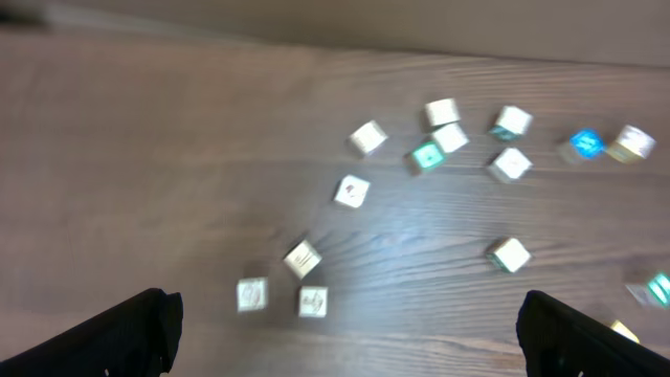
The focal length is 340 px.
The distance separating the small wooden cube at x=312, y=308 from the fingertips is 30.5 centimeters.
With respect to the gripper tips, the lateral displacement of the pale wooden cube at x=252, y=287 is 9.5 centimeters to the left.
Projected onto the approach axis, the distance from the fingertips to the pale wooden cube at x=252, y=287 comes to 22.5 centimeters.
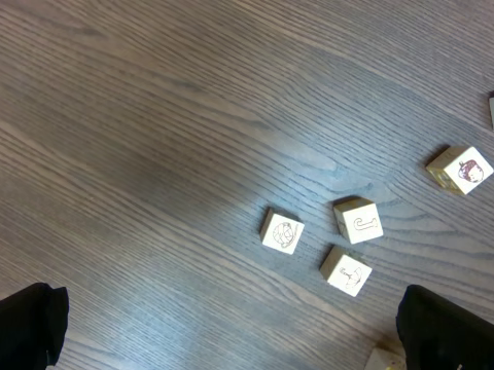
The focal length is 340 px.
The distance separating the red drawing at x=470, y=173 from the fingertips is 28.5 centimeters.
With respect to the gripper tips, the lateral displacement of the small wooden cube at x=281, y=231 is 5.4 centimeters to the right.
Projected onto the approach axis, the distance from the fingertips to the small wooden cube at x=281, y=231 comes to 17.6 centimeters.
